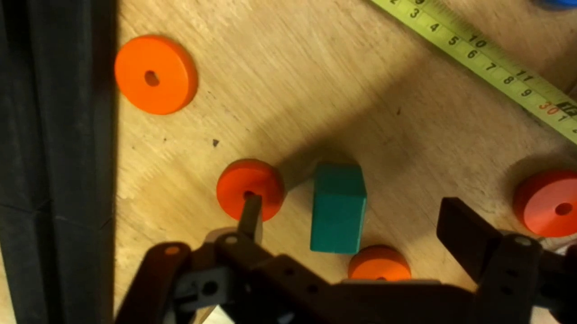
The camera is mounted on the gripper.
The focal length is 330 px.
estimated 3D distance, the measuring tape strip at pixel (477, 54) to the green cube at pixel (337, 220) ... 9.1 centimetres
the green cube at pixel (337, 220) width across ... 2.4 centimetres
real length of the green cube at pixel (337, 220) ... 4.5 centimetres
